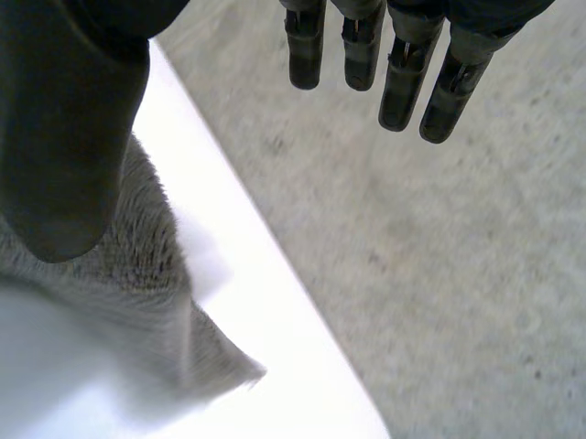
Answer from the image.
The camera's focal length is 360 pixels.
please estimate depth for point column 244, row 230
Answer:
17.4 in
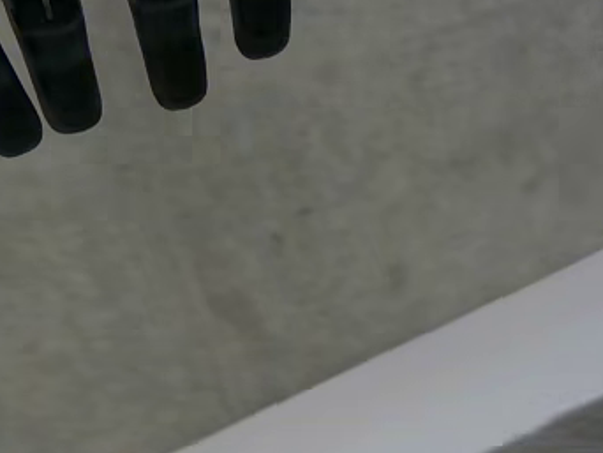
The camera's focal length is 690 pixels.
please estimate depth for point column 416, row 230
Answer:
29.5 in
